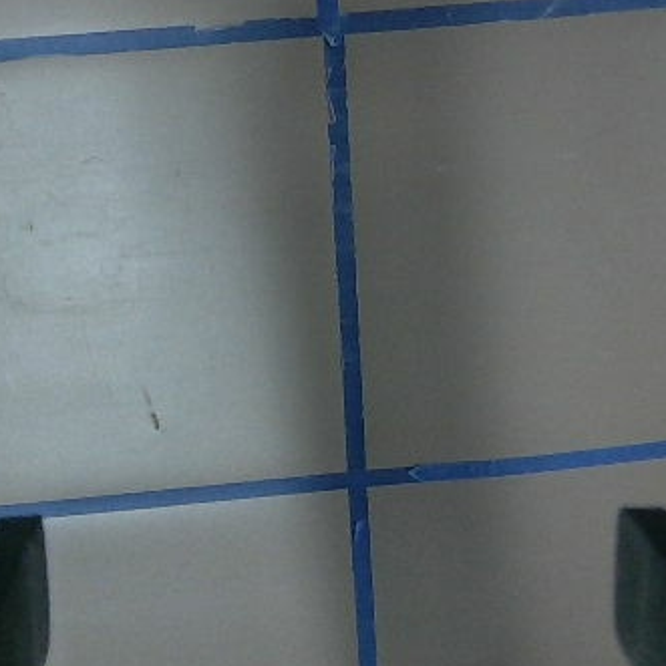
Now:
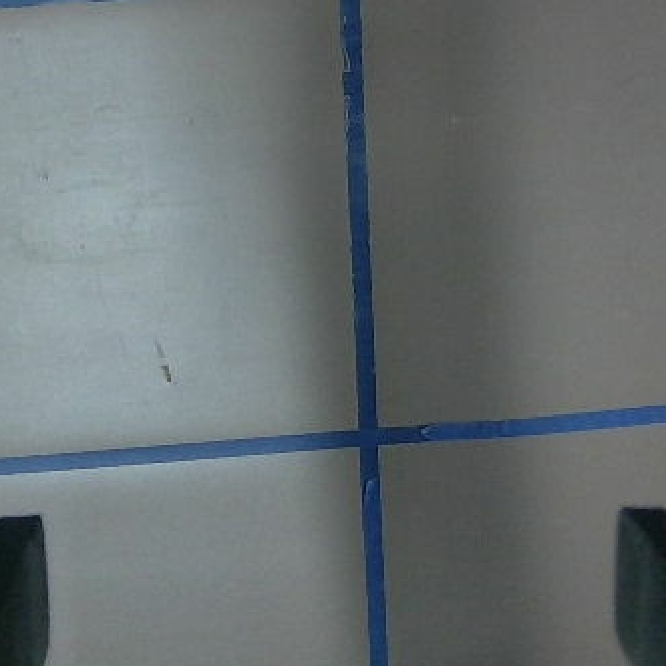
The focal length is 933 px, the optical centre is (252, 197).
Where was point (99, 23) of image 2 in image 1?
[83, 76]
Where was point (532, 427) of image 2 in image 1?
[517, 467]
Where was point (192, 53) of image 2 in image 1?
[177, 105]
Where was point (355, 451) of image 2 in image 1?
[343, 494]
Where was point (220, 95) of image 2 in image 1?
[205, 147]
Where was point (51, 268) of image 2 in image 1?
[37, 320]
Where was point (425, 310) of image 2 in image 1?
[411, 355]
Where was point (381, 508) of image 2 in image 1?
[369, 548]
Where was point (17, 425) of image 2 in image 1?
[4, 475]
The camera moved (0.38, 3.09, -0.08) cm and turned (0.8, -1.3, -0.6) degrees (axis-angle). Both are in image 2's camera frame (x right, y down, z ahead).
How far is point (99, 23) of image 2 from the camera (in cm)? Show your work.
Match in image 1: (83, 76)
Lens distortion: small
With the camera's turn undone = (83, 76) rotated by (-0.8, 1.3, 0.6) degrees = (106, 88)
Shift in y = 88 - 23 = 65 px
Pixels from centre = 88 - 197 = -109 px
Depth = (focal length × move down - pixels from centre × move ahead) / shift = (933 × 3.09 - (-109) × (-0.08)) / 65 = (2882.97 - 8.72) / 65 = 2874.25 / 65 = 44.2 cm
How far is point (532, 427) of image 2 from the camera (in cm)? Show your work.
Match in image 1: (517, 467)
Lens distortion: small
With the camera's turn undone = (517, 467) rotated by (-0.8, 1.3, 0.6) degrees = (538, 486)
Shift in y = 486 - 427 = 59 px
Pixels from centre = 486 - 197 = 289 px
Depth = (focal length × move down - pixels from centre × move ahead) / shift = (933 × 3.09 - 289 × (-0.08)) / 59 = (2882.97 - (-23.12)) / 59 = 2906.09 / 59 = 49.3 cm
